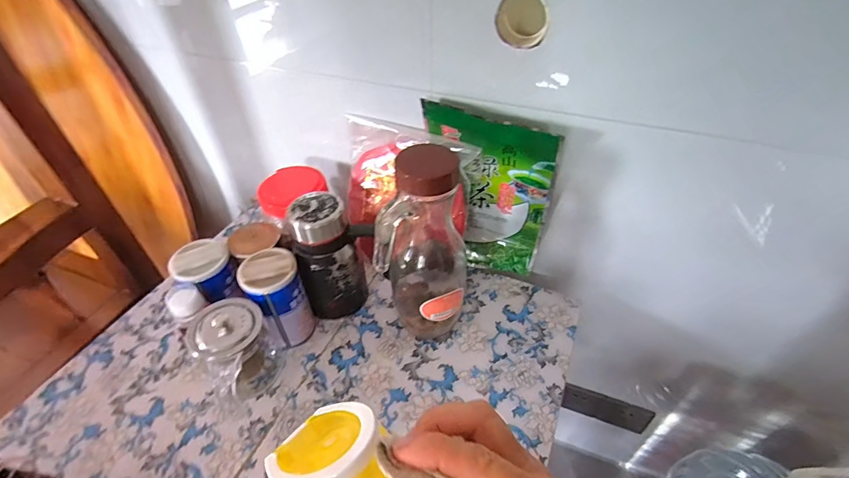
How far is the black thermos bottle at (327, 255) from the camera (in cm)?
54.8
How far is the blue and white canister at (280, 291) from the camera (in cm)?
52.3
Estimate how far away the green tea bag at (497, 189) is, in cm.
57.2
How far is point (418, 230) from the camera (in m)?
0.447
